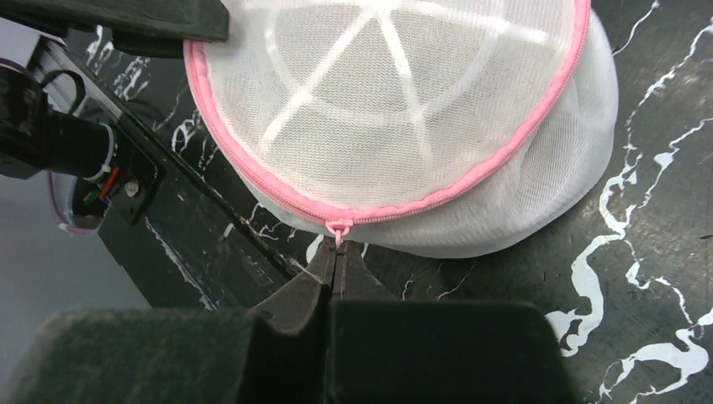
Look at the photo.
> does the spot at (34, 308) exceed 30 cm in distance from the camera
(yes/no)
Yes.
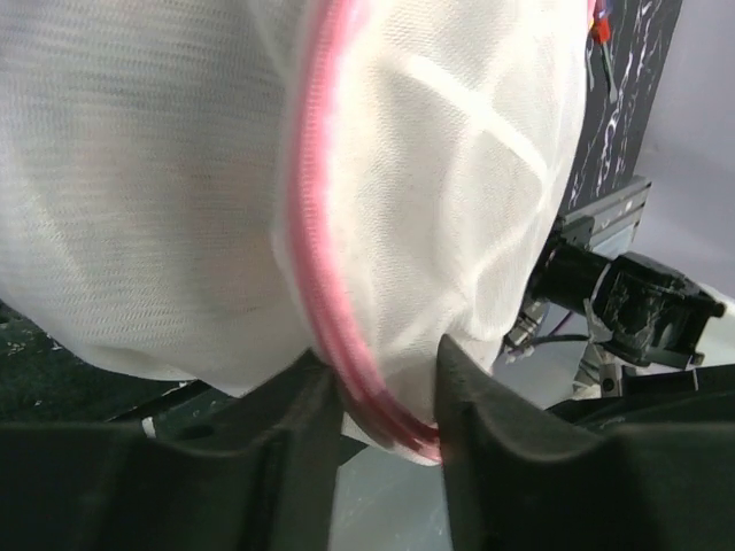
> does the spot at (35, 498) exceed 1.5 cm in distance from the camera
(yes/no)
Yes.
